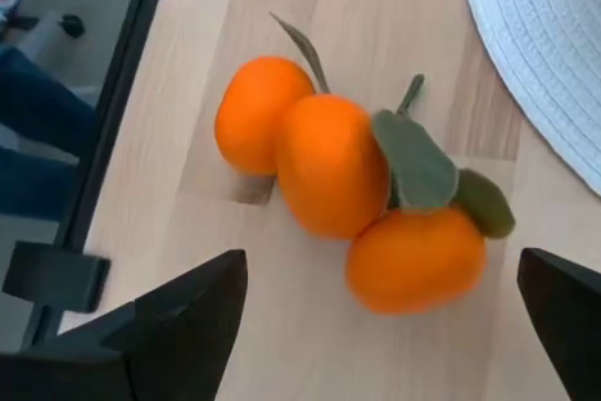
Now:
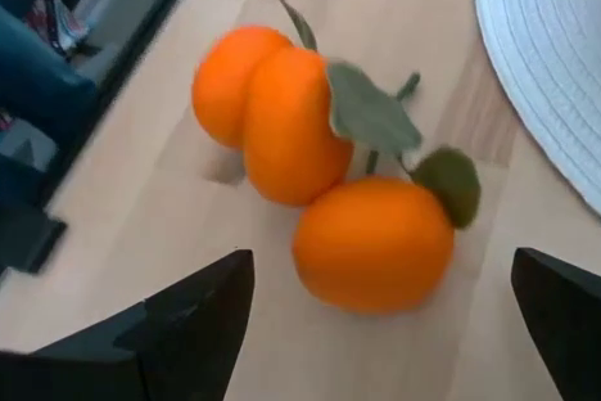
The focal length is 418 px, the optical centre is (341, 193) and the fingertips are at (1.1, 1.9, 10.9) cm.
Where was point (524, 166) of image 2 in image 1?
[530, 156]
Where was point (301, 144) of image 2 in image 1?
[347, 191]
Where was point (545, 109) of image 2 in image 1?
[544, 100]
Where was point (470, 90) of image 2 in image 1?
[472, 84]
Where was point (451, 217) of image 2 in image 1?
[480, 230]
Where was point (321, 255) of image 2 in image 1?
[379, 287]
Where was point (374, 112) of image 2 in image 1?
[415, 155]
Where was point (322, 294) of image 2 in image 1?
[380, 314]
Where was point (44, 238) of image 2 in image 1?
[92, 276]
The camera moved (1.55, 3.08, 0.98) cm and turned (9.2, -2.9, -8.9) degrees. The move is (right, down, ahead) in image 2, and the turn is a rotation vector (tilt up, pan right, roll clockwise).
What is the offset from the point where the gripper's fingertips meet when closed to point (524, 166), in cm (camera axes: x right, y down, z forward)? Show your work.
In image 1: (530, 156)
Lens distortion: small
Without the rotation = (530, 156) rotated by (-9.2, 2.9, 8.9) degrees = (555, 255)
Disparity in y = 255 - 166 = 89 px
Pixels from centre = 255 - 193 = 62 px
Depth = (focal length * move down - pixels from centre * move ahead) / disparity = (418 * 3.08 - 62 * 0.98) / 89 = (1287.44 - 60.76) / 89 = 1226.68 / 89 = 13.8 cm
Right of the camera = (x - centre x) * depth / focal length = (524 - 341) * 13.8 / 418 = 6.0 cm
Down from the camera = (y - centre y) * depth / focal length = (166 - 193) * 13.8 / 418 = -0.9 cm
From the fingertips = (right, down, depth) - fingertips = (6.0, -0.9, 13.8) - (1.1, 1.9, 10.9) = (4.9, -2.8, 2.9) cm
Between the fingers? no
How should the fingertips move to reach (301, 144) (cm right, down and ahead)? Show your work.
In image 1: (347, 191)
Lens distortion: small
Without the rotation = (347, 191) rotated by (-9.2, 2.9, 8.9) degrees = (363, 261)
Disparity in y = 261 - 144 = 117 px
Pixels from centre = 261 - 193 = 68 px
Depth = (focal length * move down - pixels from centre * move ahead) / disparity = (418 * 3.08 - 68 * 0.98) / 117 = (1287.44 - 66.64) / 117 = 1220.8 / 117 = 10.4 cm
Right of the camera = (x - centre x) * depth / focal length = (301 - 341) * 10.4 / 418 = -1.0 cm
Down from the camera = (y - centre y) * depth / focal length = (144 - 193) * 10.4 / 418 = -1.2 cm
From the fingertips = (right, down, depth) - fingertips = (-1.0, -1.2, 10.4) - (1.1, 1.9, 10.9) = (-2.1, -3.1, -0.5) cm
Between the fingers? no
